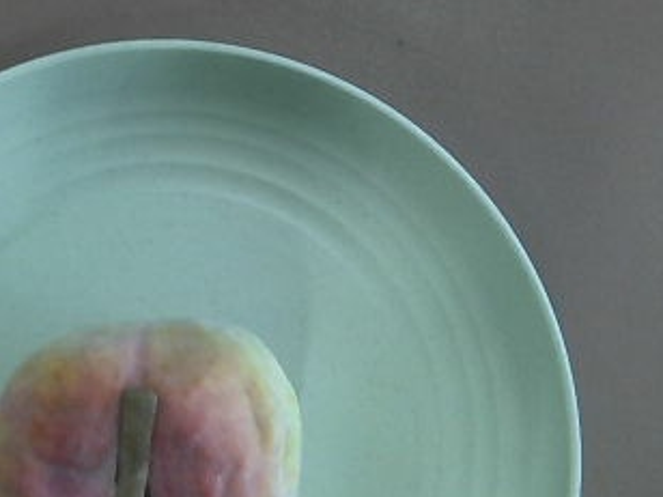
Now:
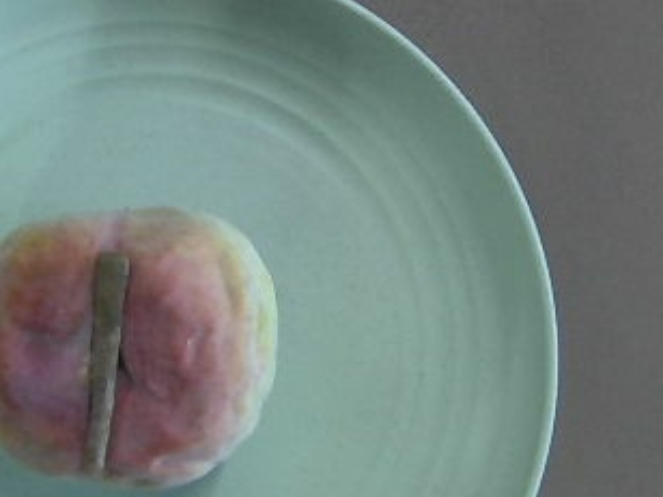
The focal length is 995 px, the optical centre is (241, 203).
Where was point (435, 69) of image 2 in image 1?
[456, 165]
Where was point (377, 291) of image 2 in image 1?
[395, 386]
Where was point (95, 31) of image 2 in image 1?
[111, 121]
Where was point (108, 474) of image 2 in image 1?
out of view
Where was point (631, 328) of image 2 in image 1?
[649, 421]
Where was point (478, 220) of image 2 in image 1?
[499, 317]
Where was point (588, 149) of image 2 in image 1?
[606, 239]
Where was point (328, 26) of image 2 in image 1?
[347, 119]
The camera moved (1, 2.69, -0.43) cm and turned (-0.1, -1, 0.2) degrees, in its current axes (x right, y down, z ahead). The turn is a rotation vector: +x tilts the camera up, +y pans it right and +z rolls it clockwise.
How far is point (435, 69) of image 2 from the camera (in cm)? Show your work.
In image 1: (456, 165)
Lens distortion: small
With the camera's turn undone = (456, 165) rotated by (0.1, 1, -0.2) degrees = (474, 162)
Parallax in y = 162 - 69 = 93 px
Pixels from centre = 162 - 203 = -41 px
Depth = (focal length * move down - pixels from centre * move ahead) / parallax = (995 * 2.69 - (-41) * (-0.43)) / 93 = (2676.55 - 17.63) / 93 = 2658.92 / 93 = 28.6 cm
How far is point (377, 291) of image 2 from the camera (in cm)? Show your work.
In image 1: (395, 386)
Lens distortion: small
With the camera's turn undone = (395, 386) rotated by (0.1, 1, -0.2) degrees = (413, 384)
Parallax in y = 384 - 291 = 93 px
Pixels from centre = 384 - 203 = 181 px
Depth = (focal length * move down - pixels from centre * move ahead) / parallax = (995 * 2.69 - 181 * (-0.43)) / 93 = (2676.55 - (-77.83)) / 93 = 2754.38 / 93 = 29.6 cm
